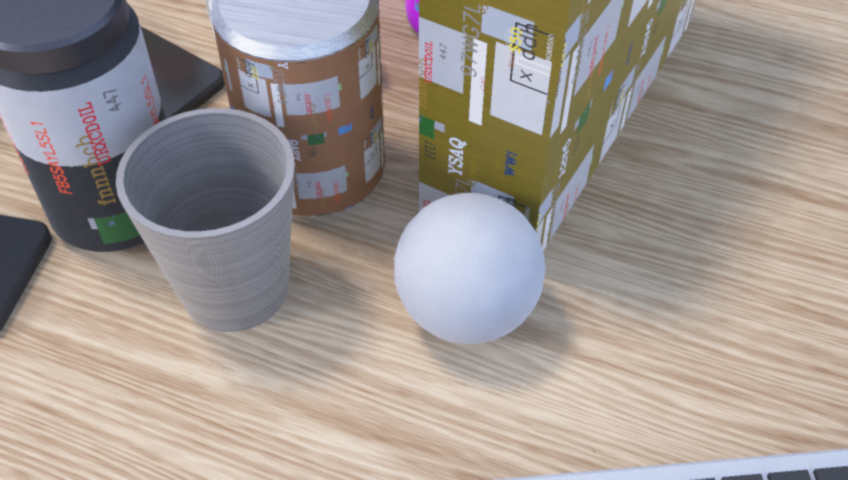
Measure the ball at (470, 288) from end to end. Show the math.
True size ≈ 6.4 cm
Edge pixels: (470, 193), (470, 343)
Size in the image = 343 - 193 = 150 px
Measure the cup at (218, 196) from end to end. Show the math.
True size ≈ 9.8 cm
Edge pixels: (171, 117), (282, 302)
Size in the image = sqrt((282 - 171)^2 + (302 - 117)^2) = 216 px
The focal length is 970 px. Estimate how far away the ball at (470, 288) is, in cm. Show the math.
Distance = focal length * true size / size in the image = 970 * 6.4 / 150 = 41.4 cm
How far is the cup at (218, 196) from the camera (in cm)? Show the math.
Distance = focal length * true size / size in the image = 970 * 9.8 / 216 = 44.0 cm
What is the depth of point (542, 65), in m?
0.372
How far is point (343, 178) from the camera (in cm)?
46.8
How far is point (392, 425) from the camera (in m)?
0.416
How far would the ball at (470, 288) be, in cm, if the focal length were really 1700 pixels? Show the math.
Distance = focal length * true size / size in the image = 1700 * 6.4 / 150 = 72.5 cm
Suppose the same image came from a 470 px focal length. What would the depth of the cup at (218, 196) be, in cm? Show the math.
Distance = focal length * true size / size in the image = 470 * 9.8 / 216 = 21.3 cm
